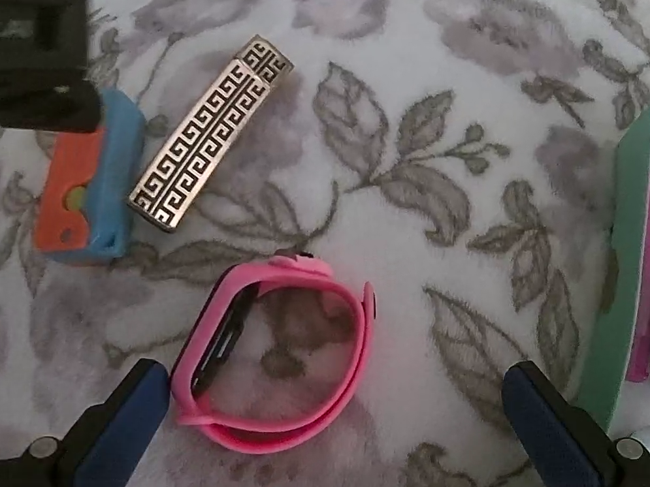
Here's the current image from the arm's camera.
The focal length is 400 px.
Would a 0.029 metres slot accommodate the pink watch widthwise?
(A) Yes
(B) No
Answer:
B
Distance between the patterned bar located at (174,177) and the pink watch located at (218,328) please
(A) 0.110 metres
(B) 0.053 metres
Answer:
B
